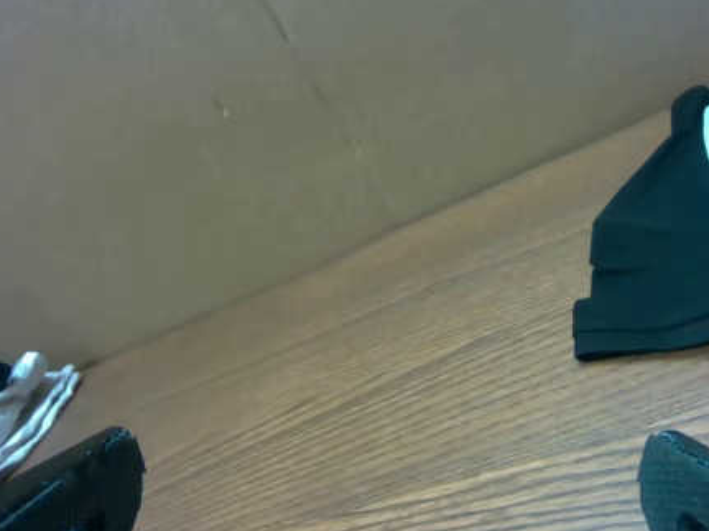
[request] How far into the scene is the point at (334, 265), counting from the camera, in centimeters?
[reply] 65.6 cm.
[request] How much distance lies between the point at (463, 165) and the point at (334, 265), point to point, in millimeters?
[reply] 194 mm.
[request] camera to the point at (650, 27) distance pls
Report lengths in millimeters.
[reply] 497 mm.
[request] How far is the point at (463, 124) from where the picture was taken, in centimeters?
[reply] 56.6 cm.
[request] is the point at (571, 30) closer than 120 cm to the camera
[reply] Yes.
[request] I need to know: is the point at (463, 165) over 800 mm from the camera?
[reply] No.
